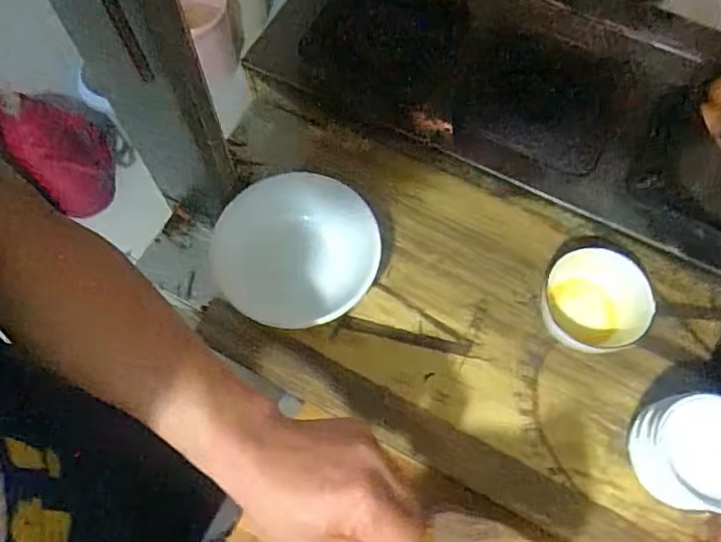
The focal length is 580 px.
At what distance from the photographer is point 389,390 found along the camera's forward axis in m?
0.587

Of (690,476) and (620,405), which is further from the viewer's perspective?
(620,405)

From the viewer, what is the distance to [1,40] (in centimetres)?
51.8

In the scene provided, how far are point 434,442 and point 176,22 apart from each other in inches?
16.94

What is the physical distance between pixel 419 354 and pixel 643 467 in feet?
0.749

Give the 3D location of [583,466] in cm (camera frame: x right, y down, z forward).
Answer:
(21.5, 18.8, 55.7)

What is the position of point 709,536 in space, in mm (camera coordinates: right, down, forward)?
(322, 245, 537)

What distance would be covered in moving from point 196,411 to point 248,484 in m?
0.056

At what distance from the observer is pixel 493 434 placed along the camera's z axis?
0.570 m

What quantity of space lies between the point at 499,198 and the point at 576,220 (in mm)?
87

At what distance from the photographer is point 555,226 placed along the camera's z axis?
0.643 metres

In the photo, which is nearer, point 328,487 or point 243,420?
point 328,487

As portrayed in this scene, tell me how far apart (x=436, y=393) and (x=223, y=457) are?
0.270 m

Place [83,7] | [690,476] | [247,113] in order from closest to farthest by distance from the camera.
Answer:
[83,7] → [690,476] → [247,113]

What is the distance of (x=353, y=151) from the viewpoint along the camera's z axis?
2.262ft

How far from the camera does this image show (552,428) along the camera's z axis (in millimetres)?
571

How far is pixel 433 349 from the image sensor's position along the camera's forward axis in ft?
1.970

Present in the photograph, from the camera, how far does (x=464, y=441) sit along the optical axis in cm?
56.8

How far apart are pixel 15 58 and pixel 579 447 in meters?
0.646

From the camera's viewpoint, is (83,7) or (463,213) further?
(463,213)

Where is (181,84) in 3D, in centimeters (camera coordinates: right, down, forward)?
(-14.4, -15.0, 46.7)

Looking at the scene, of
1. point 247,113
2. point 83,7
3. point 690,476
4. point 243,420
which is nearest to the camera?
point 243,420

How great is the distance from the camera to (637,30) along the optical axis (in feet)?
2.323
